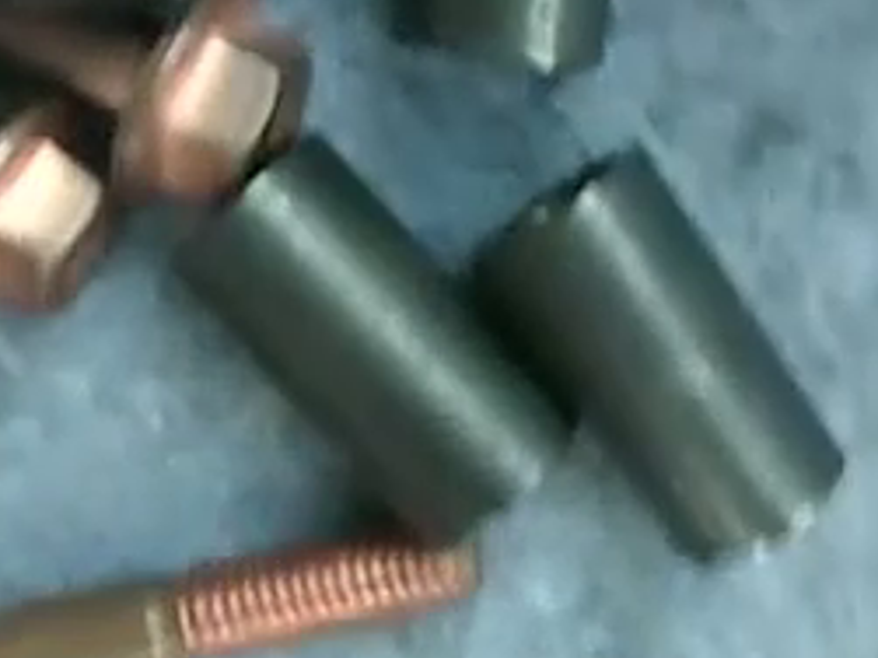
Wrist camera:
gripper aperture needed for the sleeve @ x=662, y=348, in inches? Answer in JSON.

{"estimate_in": 0.7}

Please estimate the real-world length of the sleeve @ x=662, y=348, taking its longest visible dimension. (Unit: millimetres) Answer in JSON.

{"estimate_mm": 35}

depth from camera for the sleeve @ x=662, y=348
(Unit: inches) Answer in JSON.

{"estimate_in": 5.1}

